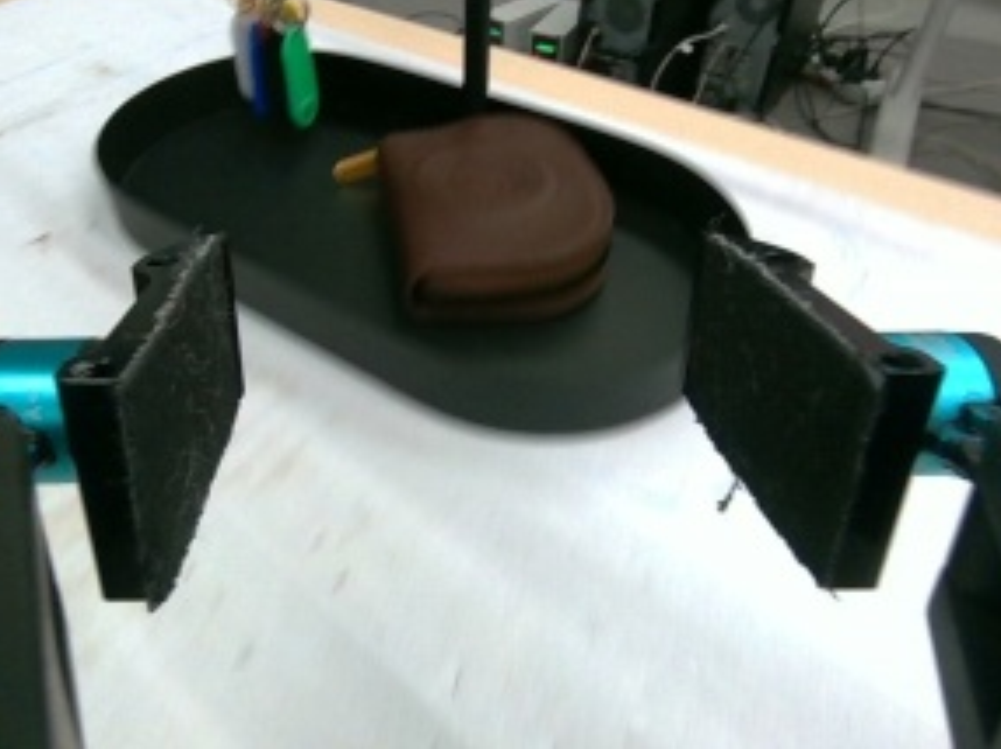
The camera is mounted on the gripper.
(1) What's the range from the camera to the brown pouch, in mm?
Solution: Roughly 300 millimeters.
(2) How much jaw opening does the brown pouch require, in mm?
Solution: I'd say 83 millimeters.
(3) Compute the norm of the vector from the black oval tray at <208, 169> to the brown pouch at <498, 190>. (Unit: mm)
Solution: Best guess: 156 millimeters.
